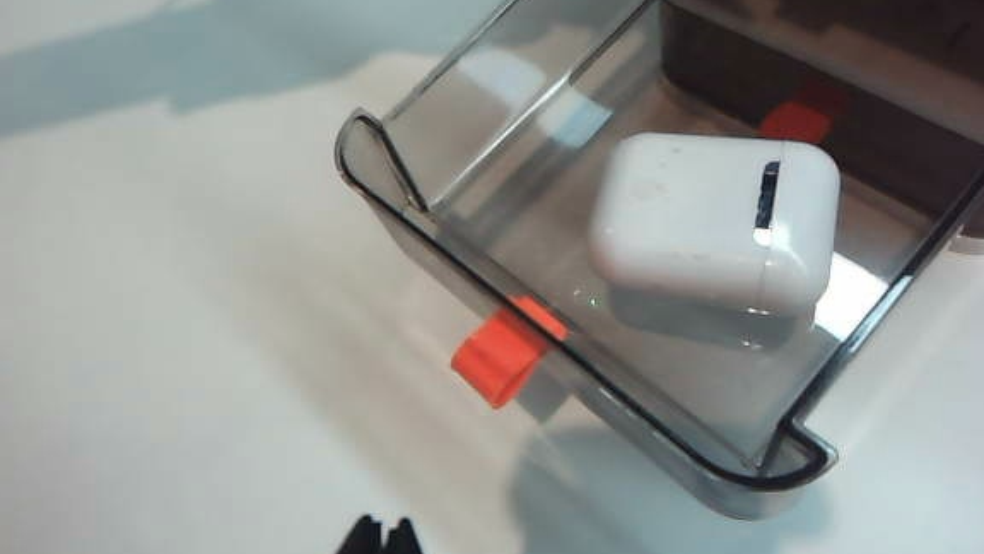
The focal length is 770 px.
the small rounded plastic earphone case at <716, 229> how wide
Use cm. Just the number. 5.5
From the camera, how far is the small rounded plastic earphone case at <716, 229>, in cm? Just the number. 17.8
